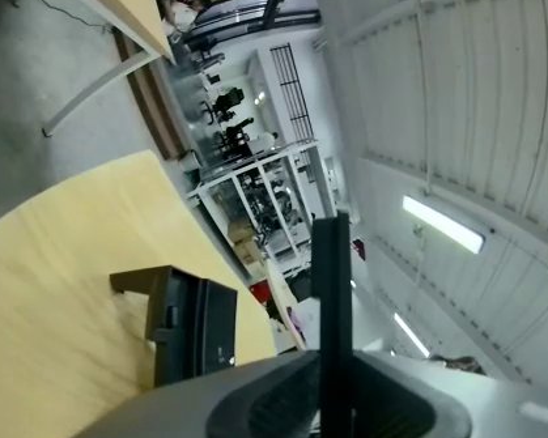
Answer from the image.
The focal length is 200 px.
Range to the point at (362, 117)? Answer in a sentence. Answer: Measured from the camera, the point at (362, 117) is 295 cm away.
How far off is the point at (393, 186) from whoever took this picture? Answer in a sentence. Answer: From the viewpoint of this photo, the point at (393, 186) is 278 cm away.
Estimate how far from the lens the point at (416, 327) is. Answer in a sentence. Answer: In camera coordinates, the point at (416, 327) has a depth of 299 cm.
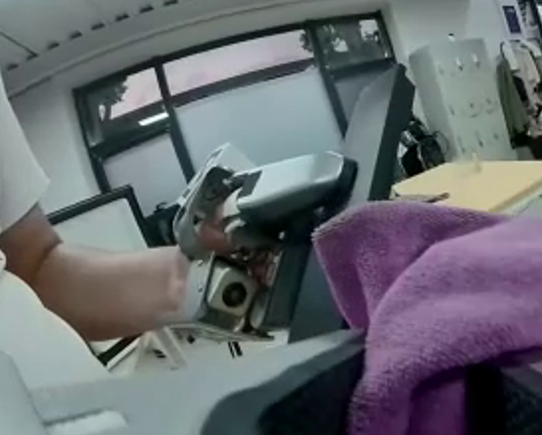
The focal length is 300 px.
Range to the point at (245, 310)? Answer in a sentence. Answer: Measured from the camera, the point at (245, 310) is 22 cm away.
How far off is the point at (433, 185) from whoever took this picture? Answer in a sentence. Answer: From the viewpoint of this photo, the point at (433, 185) is 134 cm away.
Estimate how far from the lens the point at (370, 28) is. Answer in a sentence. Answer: In camera coordinates, the point at (370, 28) has a depth of 311 cm.
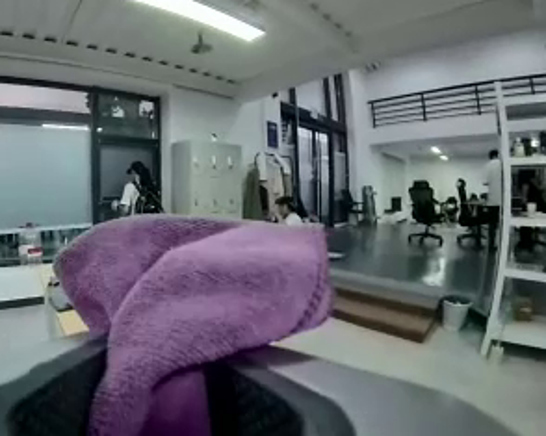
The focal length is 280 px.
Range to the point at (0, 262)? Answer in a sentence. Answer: Measured from the camera, the point at (0, 262) is 203 cm away.
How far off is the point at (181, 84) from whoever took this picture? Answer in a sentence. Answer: From the viewpoint of this photo, the point at (181, 84) is 331 cm away.
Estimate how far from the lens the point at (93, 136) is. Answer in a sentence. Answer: In camera coordinates, the point at (93, 136) has a depth of 275 cm.
